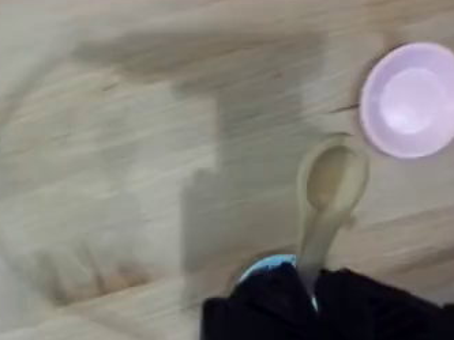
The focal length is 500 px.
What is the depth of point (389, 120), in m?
0.362
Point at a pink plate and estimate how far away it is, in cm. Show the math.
Pixel: (416, 98)
Edges: (389, 154), (442, 47)
Size in pixels = √((442 − 389)² + (154 − 47)²) = 119 px
True size ≈ 8.1 cm
Distance = focal length × true size ÷ size in pixels = 500 × 8.1 ÷ 119 = 34.0 cm
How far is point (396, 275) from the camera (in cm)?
39.4
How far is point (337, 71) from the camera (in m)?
0.357
